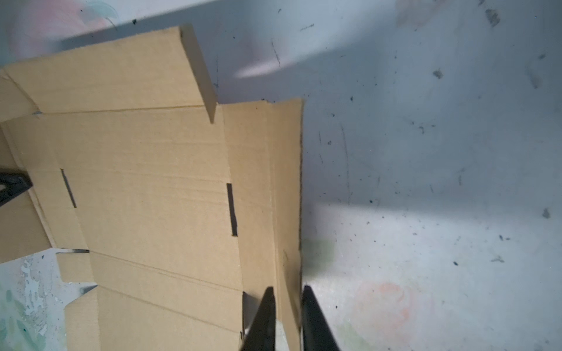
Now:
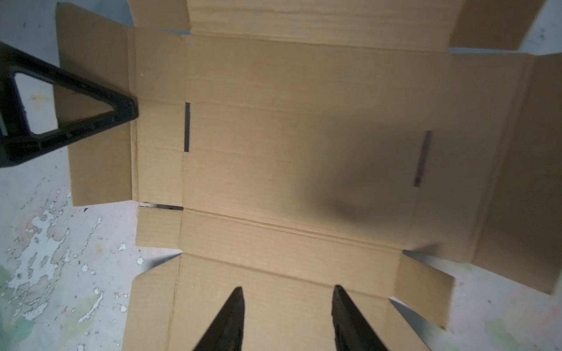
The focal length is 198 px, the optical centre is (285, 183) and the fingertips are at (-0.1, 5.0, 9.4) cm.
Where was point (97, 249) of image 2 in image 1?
[57, 285]
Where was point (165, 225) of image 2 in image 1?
[79, 265]
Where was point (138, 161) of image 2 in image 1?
[46, 219]
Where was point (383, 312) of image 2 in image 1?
[237, 343]
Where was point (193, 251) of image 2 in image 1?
[103, 284]
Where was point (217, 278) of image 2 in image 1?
[121, 306]
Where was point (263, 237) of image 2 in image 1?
[141, 275]
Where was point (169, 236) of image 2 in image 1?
[85, 273]
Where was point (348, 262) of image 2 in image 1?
[204, 299]
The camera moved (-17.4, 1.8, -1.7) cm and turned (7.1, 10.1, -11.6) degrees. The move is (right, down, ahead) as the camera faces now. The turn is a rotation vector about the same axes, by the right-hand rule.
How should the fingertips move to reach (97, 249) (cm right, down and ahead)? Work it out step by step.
Same point in image 1: (57, 285)
Lens distortion: small
Without the rotation = (57, 285) rotated by (-7.1, -10.1, 11.6) degrees = (-99, 283)
Parallax in x = -99 − 97 = -196 px
Pixels from centre = -99 − 285 = -384 px
Depth = (focal length × move right − pixels from centre × move ahead) / parallax = (198 × (-17.4) − (-384) × (-1.7)) / (-196) = (-3445.2 − 652.8) / (-196) = -4098 / (-196) = 20.9 cm
Right of the camera ≈ -20.0 cm
Down from the camera ≈ 6.5 cm
From the fingertips = (right, down, depth) − fingertips = (-20.0, 6.5, 20.9) − (-0.1, 5.0, 9.4) = (-19.9, 1.5, 11.5) cm
Between the fingers? no
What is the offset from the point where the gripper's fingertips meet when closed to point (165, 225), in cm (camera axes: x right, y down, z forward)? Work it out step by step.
Same point in image 1: (79, 265)
Lens distortion: small
Without the rotation = (79, 265) rotated by (-7.1, -10.1, 11.6) degrees = (-49, 259)
Parallax in x = -49 − 165 = -214 px
Pixels from centre = -49 − 285 = -334 px
Depth = (focal length × move right − pixels from centre × move ahead) / parallax = (198 × (-17.4) − (-334) × (-1.7)) / (-214) = (-3445.2 − 567.8) / (-214) = -4013 / (-214) = 18.8 cm
Right of the camera ≈ -11.5 cm
Down from the camera ≈ 3.7 cm
From the fingertips = (right, down, depth) − fingertips = (-11.5, 3.7, 18.8) − (-0.1, 5.0, 9.4) = (-11.4, -1.3, 9.4) cm
Between the fingers? no
